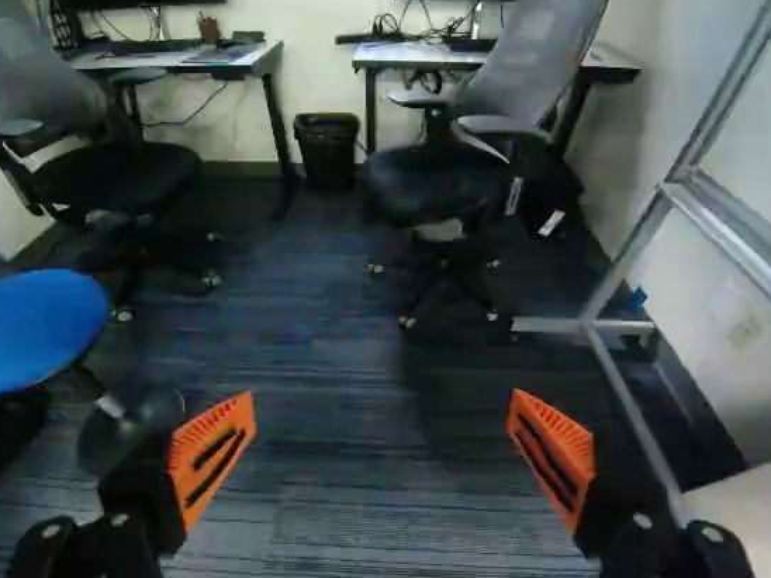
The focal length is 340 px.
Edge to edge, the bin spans 0.31m.
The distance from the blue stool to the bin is 1.71m.
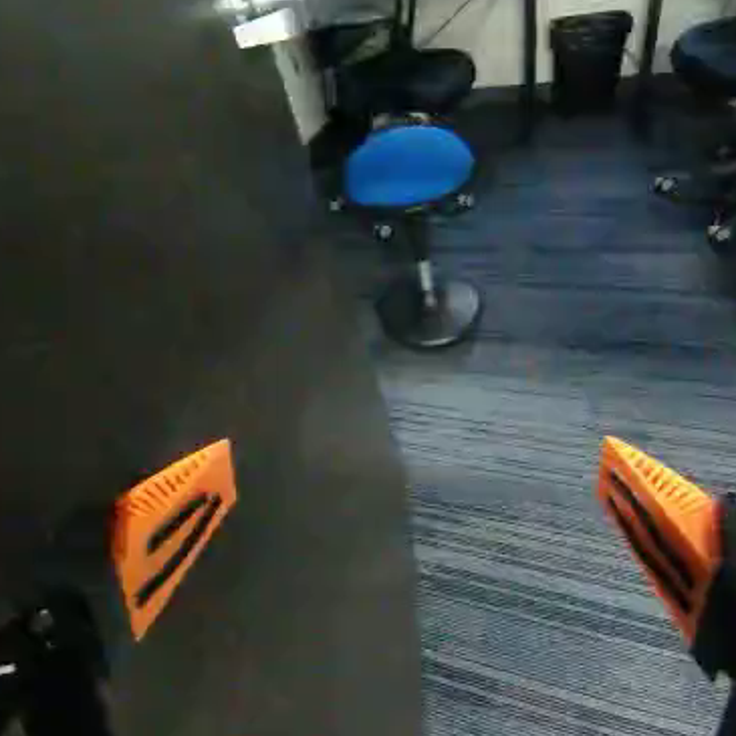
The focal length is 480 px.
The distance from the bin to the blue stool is 1.70m.
